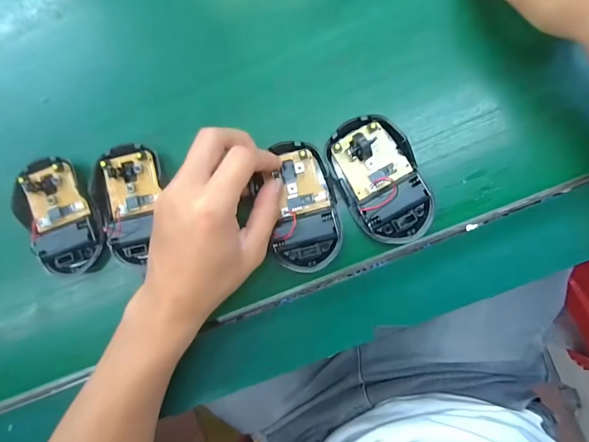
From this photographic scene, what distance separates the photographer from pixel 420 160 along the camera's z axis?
0.864ft

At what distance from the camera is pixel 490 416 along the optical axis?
1.221 ft

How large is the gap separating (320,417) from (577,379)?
992mm

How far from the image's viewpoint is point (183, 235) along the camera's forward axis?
20.6cm

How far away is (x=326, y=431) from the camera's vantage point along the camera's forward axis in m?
0.419

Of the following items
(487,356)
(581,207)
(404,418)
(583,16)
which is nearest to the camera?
(583,16)

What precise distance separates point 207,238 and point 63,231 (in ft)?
0.502

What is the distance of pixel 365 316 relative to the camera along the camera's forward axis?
10.82 inches

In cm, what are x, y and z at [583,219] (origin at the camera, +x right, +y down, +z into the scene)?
(21.2, -0.1, 25.5)

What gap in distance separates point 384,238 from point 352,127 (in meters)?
0.086

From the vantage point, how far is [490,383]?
1.337ft

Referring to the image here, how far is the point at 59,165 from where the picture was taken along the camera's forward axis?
279mm

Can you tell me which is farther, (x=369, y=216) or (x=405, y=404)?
(x=405, y=404)

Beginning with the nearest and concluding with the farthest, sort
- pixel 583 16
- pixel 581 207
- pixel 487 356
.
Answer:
pixel 583 16, pixel 581 207, pixel 487 356

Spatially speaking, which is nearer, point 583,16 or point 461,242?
point 583,16

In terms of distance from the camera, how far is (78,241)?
27.1cm

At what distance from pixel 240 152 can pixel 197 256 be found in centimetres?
6.8

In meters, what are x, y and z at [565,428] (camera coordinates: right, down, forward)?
(0.747, 0.573, 0.959)

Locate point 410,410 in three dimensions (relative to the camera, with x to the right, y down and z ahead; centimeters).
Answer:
(12.7, 20.8, 38.1)

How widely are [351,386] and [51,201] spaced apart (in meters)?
0.376

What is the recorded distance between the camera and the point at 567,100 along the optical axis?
0.258m

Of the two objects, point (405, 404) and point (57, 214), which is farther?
point (405, 404)
